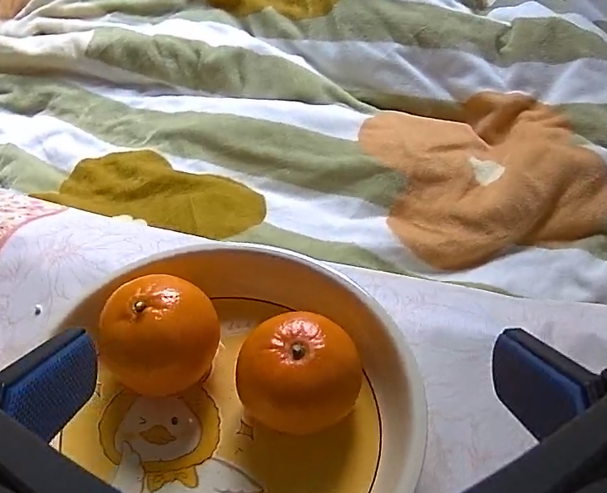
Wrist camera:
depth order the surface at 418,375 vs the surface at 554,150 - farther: The surface at 554,150
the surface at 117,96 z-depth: 0.806 m
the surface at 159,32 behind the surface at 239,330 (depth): 0.500 m
